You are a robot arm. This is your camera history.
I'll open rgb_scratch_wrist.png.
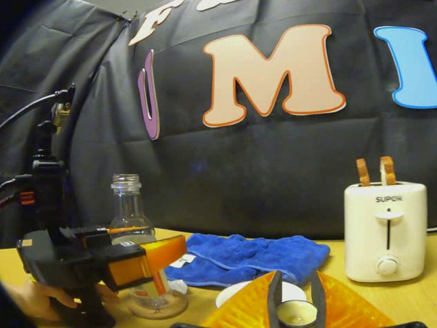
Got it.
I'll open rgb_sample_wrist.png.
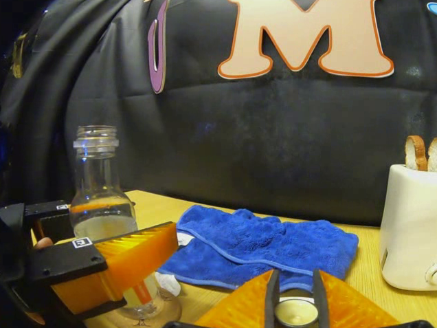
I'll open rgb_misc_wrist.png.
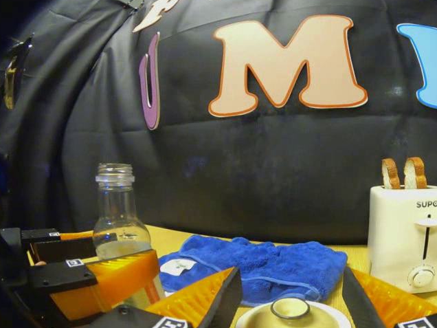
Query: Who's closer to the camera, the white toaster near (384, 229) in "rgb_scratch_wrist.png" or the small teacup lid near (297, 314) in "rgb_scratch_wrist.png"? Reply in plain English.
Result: The small teacup lid.
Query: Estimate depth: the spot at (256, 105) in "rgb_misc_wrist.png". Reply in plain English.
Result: 50.7 centimetres from the camera.
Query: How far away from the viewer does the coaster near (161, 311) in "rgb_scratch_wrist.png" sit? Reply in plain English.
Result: Somewhere near 23.8 centimetres.
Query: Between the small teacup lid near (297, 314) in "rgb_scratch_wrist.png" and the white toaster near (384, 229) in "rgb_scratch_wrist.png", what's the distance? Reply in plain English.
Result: Straight line: 21.7 centimetres.
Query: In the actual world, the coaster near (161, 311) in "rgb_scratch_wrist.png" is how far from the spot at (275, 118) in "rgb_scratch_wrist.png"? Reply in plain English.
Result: roughly 52.1 centimetres
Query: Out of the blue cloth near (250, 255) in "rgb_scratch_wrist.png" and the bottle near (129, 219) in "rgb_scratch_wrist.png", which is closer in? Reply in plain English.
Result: The bottle is nearer the lens.
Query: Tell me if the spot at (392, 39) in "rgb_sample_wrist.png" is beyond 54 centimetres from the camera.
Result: No
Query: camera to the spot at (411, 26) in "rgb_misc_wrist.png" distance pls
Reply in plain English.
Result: The spot at (411, 26) in "rgb_misc_wrist.png" sits about 30.4 centimetres away.
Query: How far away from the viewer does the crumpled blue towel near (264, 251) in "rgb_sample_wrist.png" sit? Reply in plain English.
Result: I'd say 28.3 centimetres.
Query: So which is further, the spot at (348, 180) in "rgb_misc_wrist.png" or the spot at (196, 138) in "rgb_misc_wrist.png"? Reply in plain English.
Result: Probably the spot at (196, 138) in "rgb_misc_wrist.png".
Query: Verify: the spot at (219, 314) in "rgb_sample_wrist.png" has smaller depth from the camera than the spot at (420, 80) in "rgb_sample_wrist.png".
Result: Yes
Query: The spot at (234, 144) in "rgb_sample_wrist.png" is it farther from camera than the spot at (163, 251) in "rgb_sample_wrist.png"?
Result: Yes
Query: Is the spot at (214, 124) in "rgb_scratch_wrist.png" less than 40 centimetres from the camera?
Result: No
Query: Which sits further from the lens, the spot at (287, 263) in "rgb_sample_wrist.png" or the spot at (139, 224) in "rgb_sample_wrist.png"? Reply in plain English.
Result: The farther one is the spot at (139, 224) in "rgb_sample_wrist.png".
